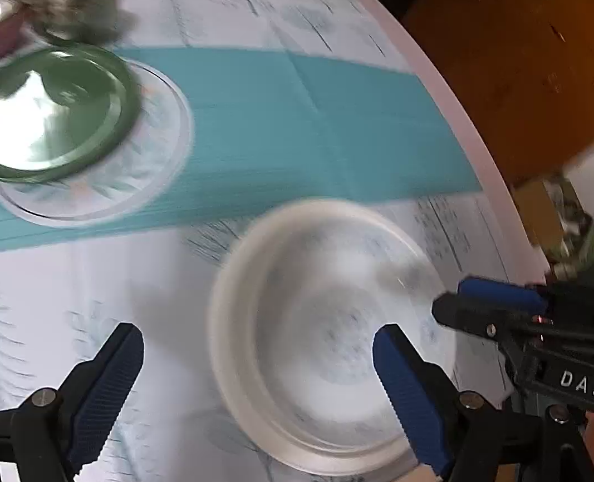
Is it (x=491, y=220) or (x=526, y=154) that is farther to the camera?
(x=526, y=154)

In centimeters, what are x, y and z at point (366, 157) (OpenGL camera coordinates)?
(7.7, 9.1, -36.6)

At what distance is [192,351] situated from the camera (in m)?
0.222

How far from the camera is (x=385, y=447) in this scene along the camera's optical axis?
24.6 centimetres

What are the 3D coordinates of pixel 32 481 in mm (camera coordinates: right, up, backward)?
(-51, -49, -40)

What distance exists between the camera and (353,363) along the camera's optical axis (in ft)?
0.878

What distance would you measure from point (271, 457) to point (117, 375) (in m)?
0.176

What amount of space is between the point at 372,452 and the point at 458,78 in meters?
2.032

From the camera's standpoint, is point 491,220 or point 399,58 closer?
point 491,220

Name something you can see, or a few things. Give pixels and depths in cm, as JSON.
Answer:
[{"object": "green plate", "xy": [57, 117], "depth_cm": 24.0}]

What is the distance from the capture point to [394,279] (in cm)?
31.6

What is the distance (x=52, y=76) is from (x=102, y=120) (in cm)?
8.6

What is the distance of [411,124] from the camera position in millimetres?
433

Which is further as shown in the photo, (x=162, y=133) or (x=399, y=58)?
(x=399, y=58)

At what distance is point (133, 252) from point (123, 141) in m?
0.103

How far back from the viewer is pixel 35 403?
60 mm

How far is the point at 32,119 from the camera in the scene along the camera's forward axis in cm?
22.9

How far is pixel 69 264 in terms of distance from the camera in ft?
0.675
